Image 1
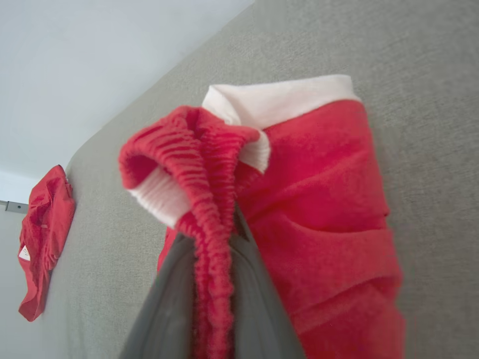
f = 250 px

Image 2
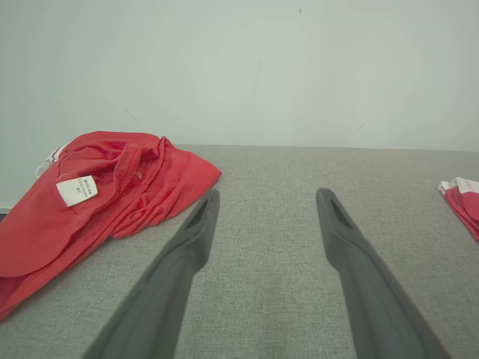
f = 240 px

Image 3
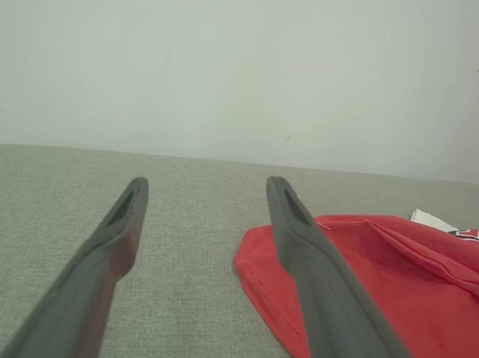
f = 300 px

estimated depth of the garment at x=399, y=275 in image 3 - 26.3 cm
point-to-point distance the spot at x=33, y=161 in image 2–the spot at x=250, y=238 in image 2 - 74.7 cm
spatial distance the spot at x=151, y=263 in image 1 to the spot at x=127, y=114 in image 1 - 28.0 cm
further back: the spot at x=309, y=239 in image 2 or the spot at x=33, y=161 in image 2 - The spot at x=33, y=161 in image 2
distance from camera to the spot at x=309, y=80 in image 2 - 55.9 cm
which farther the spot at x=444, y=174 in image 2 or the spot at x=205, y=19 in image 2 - The spot at x=205, y=19 in image 2
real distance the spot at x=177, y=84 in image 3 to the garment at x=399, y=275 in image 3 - 46.7 cm
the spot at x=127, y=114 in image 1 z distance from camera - 41.4 cm
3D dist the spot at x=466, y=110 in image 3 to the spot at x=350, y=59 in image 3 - 32.4 cm
